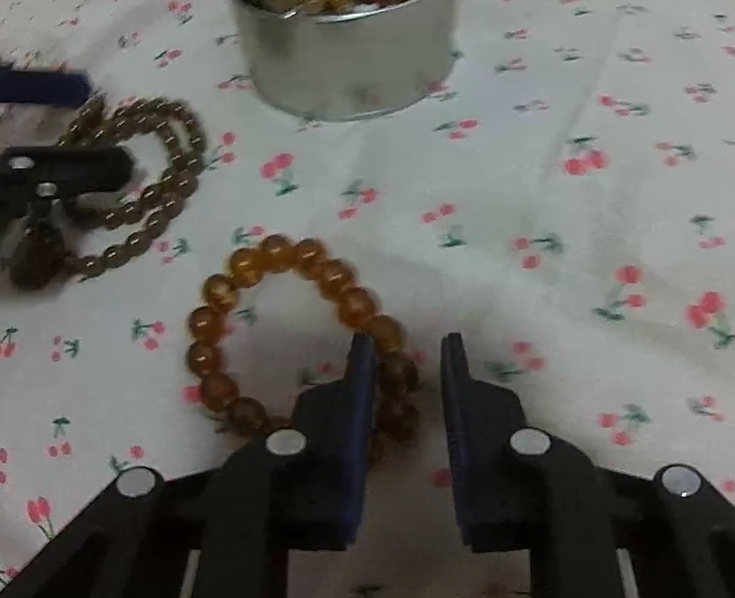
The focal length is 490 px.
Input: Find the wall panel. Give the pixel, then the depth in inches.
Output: wall panel not found
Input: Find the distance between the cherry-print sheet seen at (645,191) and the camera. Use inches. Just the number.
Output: 5.3
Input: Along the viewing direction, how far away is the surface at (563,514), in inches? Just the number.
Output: 2.4
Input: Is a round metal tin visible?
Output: yes
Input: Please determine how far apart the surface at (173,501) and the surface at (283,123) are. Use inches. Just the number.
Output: 5.9
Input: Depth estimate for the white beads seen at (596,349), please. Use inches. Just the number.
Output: no white beads visible
